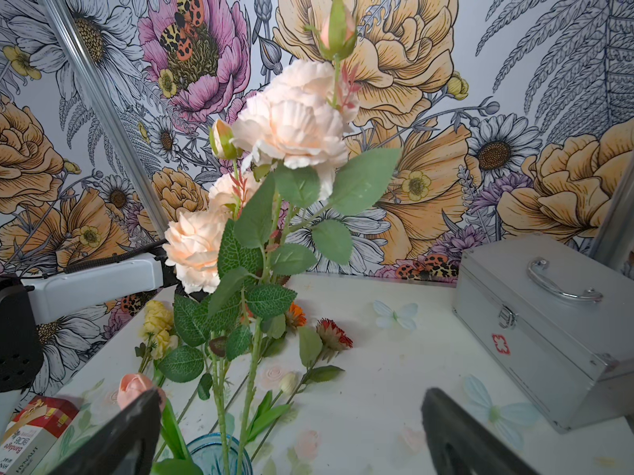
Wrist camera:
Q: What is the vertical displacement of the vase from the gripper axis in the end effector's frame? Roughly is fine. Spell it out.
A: twenty-one centimetres down
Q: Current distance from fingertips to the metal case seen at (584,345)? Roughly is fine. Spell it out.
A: forty-five centimetres
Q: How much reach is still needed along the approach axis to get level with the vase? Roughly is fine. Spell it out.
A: ten centimetres
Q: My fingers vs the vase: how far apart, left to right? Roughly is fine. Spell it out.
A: nine centimetres left
